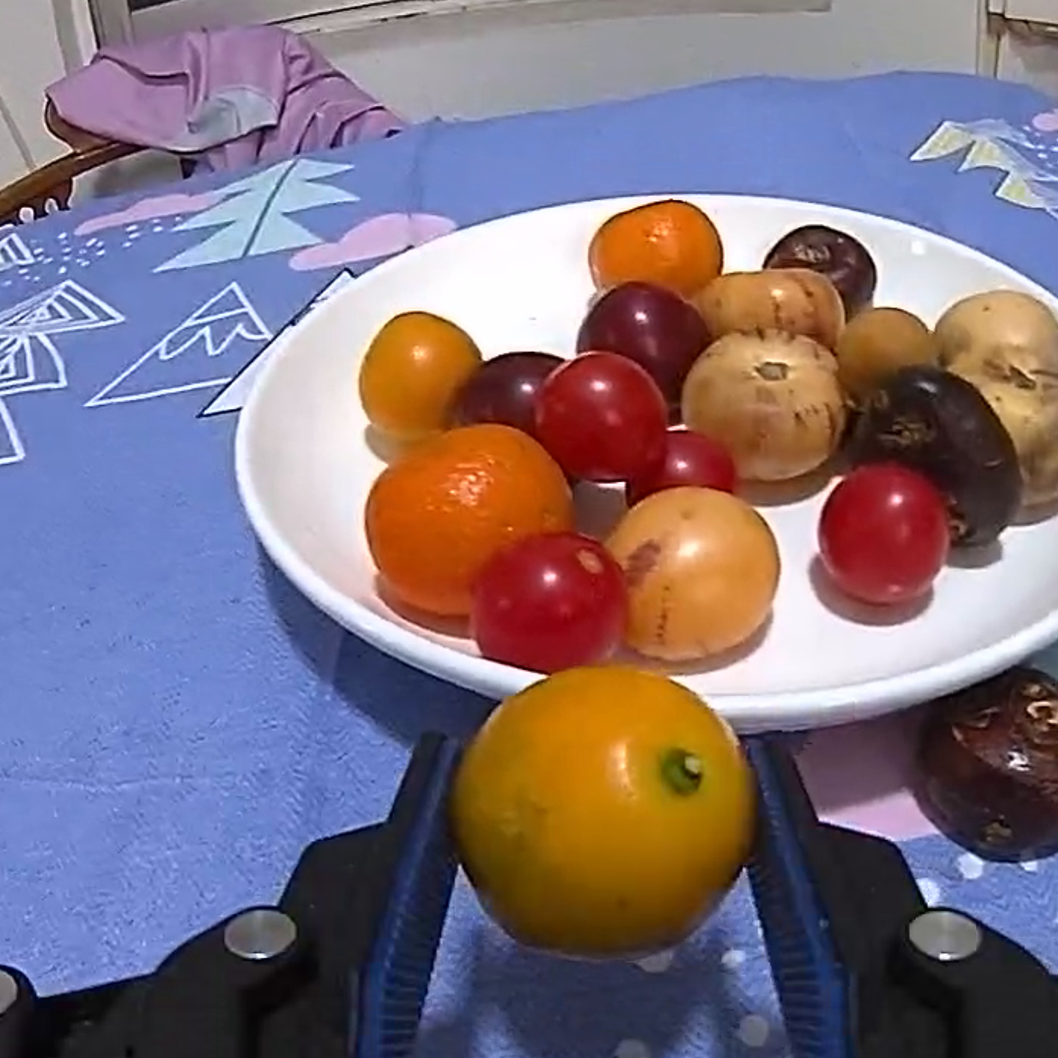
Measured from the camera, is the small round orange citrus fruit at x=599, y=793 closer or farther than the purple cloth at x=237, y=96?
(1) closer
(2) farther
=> (1)
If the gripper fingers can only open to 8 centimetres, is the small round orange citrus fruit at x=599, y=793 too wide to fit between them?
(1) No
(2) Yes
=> (1)
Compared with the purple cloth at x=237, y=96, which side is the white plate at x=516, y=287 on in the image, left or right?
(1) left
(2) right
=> (2)
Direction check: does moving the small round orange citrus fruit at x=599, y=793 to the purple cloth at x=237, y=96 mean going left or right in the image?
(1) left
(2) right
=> (1)
